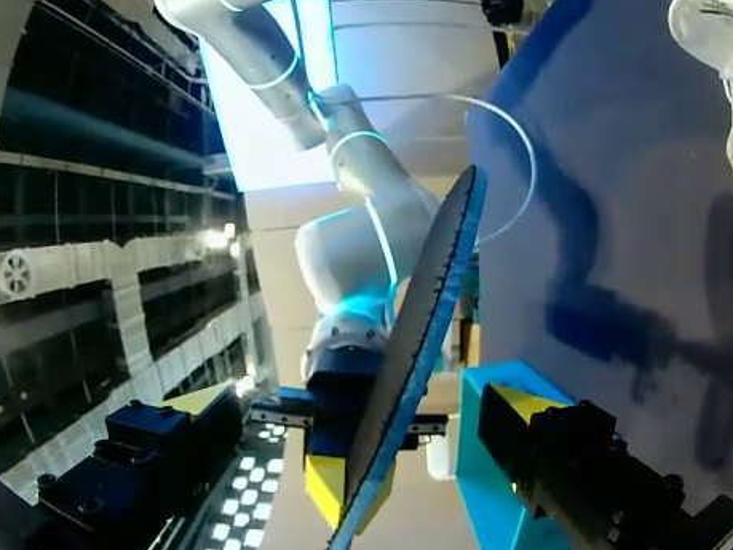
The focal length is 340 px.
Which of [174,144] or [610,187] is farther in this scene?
[174,144]

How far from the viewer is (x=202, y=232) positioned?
5.506 meters

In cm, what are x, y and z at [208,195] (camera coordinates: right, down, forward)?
(-292.5, -144.2, 564.8)

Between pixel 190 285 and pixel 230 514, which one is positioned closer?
pixel 230 514

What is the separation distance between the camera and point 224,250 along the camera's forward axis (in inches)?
242.81

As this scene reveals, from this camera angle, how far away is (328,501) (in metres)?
0.138

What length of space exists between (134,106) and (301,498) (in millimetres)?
5360

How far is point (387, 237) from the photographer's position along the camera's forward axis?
1.191 feet

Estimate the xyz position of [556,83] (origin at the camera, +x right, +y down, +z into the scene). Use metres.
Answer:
(0.311, -0.305, 0.420)

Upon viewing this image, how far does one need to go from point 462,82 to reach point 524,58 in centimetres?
167.2

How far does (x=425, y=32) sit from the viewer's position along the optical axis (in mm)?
1790

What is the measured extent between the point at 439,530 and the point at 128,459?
7.827 feet

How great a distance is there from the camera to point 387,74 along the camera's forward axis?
1897mm

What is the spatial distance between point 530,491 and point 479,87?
236.4 centimetres

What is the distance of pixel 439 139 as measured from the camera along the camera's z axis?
2.017 m

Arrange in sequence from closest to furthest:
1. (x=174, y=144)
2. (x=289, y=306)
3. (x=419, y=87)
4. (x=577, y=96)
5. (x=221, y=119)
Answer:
(x=577, y=96), (x=221, y=119), (x=419, y=87), (x=289, y=306), (x=174, y=144)

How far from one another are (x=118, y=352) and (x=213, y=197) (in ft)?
11.130

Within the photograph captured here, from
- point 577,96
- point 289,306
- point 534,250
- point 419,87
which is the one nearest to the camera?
point 577,96

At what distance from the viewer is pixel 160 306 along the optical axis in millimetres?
4490

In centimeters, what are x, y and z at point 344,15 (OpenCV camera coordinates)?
(-14.6, -175.8, 179.7)

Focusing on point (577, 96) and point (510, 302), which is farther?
point (510, 302)

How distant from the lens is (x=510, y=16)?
1.589 m

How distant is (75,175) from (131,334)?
2326mm
